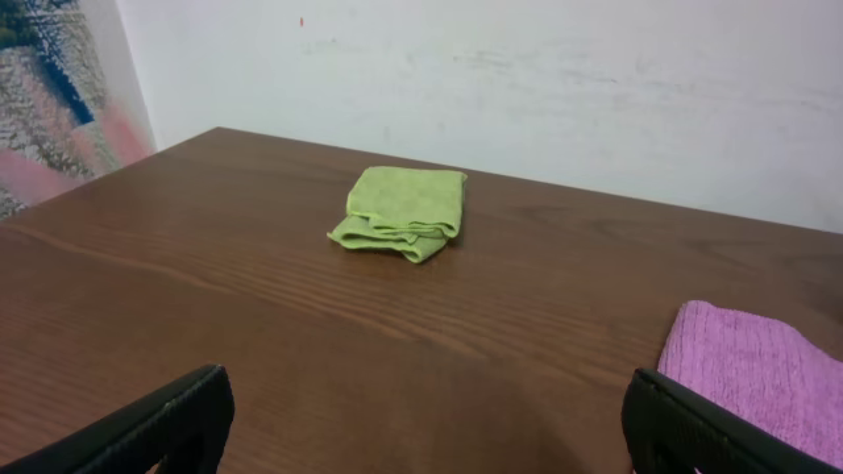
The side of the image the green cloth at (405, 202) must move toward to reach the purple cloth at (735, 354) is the right.
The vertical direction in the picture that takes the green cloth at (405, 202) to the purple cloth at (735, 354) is down.
